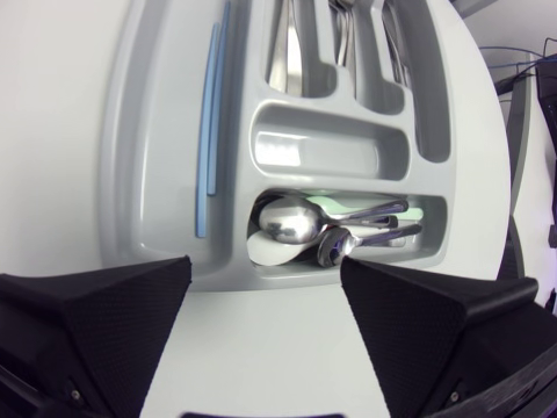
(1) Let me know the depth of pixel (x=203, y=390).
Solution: 186 millimetres
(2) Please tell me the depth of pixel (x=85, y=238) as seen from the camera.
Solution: 157 millimetres
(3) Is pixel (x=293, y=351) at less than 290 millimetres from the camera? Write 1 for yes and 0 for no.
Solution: 1
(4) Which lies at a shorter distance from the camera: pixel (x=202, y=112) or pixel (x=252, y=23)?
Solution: pixel (x=252, y=23)
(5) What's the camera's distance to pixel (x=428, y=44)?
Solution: 210 millimetres
